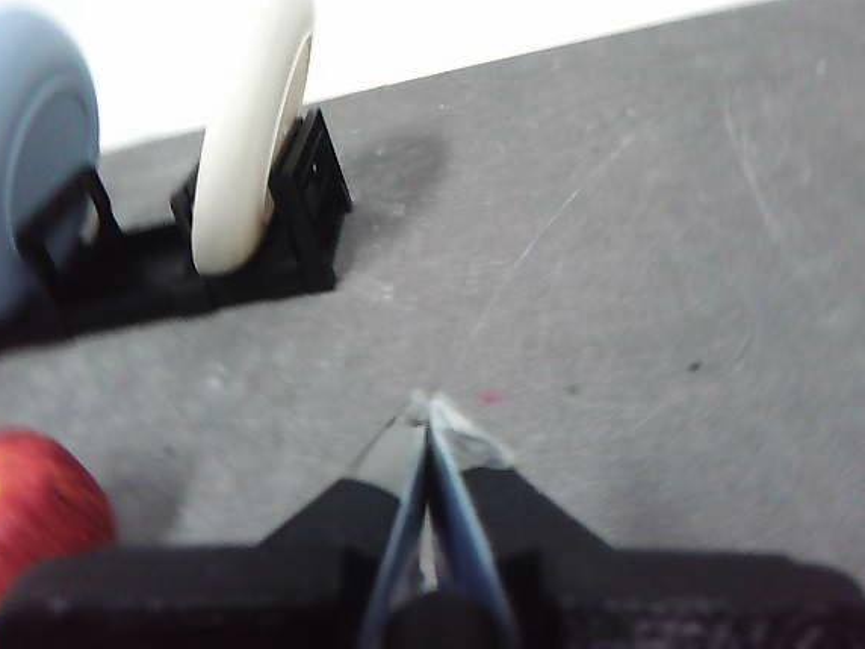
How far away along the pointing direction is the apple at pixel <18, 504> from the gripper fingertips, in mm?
86 millimeters ahead.
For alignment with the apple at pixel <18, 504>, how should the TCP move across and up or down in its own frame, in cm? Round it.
It's 15 centimeters to the left and 9 centimeters down.
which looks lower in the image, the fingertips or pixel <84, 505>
In the image, pixel <84, 505> appears lower than the fingertips.
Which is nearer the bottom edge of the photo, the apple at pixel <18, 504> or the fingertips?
The apple at pixel <18, 504> is nearer the bottom of the photo than the fingertips.
